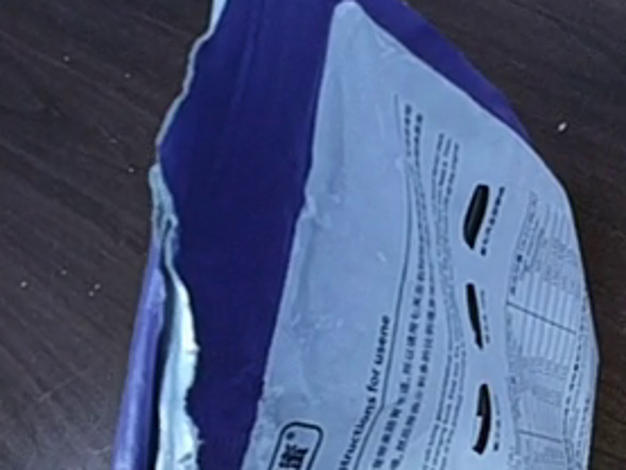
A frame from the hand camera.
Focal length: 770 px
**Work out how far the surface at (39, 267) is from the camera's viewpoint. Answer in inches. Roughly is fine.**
The depth is 19 inches.

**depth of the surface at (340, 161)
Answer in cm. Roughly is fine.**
14 centimetres, roughly.

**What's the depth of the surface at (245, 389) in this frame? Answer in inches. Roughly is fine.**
5 inches or so.

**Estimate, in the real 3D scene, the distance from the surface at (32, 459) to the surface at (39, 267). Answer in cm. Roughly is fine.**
Estimated: 13 centimetres.

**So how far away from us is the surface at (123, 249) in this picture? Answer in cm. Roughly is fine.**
I'd estimate 47 centimetres.

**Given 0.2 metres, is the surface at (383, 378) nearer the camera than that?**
yep

